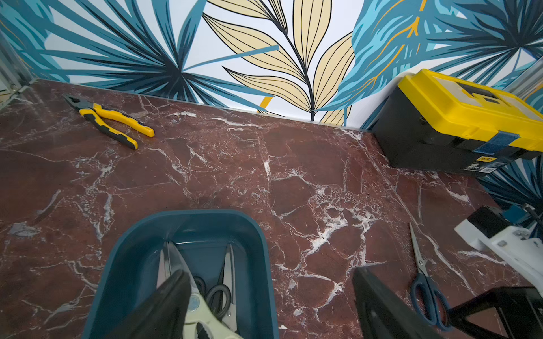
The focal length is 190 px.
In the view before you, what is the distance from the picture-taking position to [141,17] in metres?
0.351

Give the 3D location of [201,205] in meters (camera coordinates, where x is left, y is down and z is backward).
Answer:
(0.115, 0.058, -0.313)

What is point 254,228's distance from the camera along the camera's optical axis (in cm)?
24.6

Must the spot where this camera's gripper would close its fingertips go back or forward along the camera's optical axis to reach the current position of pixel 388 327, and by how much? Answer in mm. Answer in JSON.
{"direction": "back", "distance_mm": 26}

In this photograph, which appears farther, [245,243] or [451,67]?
[451,67]

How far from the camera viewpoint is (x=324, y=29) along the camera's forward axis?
397 millimetres

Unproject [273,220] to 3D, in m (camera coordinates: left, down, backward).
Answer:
(-0.004, 0.084, -0.330)

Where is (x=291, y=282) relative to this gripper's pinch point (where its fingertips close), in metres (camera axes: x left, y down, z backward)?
(-0.030, 0.107, -0.184)

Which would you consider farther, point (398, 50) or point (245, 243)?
point (398, 50)

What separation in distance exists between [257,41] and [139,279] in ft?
1.417

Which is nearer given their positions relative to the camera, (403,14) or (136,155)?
(136,155)

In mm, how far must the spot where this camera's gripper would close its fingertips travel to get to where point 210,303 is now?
189

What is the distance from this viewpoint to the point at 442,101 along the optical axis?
1.260 feet

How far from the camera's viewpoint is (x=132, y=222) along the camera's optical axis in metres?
0.274

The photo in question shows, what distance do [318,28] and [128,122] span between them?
41.5 centimetres

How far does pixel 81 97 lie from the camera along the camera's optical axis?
0.382m

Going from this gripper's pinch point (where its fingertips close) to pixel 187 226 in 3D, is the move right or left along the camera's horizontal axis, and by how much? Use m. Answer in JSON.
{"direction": "left", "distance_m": 0.111}

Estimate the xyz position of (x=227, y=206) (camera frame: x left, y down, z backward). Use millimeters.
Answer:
(73, 61, -323)

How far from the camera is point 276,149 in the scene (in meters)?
0.431

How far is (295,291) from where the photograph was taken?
27.3 cm

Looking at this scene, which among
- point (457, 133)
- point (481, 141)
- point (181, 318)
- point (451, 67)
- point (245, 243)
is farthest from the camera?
point (451, 67)

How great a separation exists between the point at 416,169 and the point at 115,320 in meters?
0.648

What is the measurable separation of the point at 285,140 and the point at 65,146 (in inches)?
15.83

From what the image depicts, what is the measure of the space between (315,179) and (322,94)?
0.762ft

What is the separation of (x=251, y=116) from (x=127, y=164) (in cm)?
27.4

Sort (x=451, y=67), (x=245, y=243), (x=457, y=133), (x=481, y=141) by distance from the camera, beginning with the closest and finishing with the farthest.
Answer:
(x=245, y=243) < (x=457, y=133) < (x=481, y=141) < (x=451, y=67)

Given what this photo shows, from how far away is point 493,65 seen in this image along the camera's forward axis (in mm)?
491
